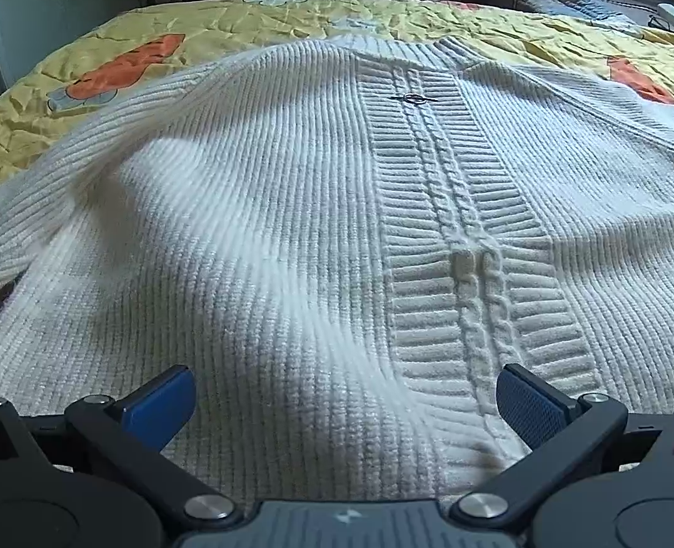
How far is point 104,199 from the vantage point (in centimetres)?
25.3

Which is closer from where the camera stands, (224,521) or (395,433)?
(224,521)

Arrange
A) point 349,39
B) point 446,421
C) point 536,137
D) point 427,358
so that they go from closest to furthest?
point 446,421 < point 427,358 < point 536,137 < point 349,39

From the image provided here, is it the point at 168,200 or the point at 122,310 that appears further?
the point at 168,200

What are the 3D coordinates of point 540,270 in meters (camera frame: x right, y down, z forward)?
(0.100, -0.001, 0.216)

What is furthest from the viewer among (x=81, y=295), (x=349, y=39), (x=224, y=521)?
(x=349, y=39)

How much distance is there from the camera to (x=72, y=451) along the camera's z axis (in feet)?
0.273

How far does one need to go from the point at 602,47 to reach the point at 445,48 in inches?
12.58

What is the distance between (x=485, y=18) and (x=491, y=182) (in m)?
0.454

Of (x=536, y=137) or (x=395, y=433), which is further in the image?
(x=536, y=137)

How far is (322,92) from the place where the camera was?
360mm

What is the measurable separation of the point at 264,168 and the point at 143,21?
0.513 m

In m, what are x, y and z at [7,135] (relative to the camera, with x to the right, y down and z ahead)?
(-0.315, -0.128, 0.350)

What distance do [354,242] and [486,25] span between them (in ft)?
1.636

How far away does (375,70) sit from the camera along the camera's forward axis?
0.379 meters

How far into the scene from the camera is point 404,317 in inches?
7.87

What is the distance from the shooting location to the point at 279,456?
0.467 ft

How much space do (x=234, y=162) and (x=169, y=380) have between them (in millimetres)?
196

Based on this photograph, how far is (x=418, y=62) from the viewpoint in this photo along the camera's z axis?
1.291 feet

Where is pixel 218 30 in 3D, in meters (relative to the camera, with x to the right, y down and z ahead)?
(-0.158, -0.319, 0.544)

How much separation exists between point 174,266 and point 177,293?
14 mm

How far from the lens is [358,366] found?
16.7 cm

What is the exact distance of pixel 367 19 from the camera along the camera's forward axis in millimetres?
554
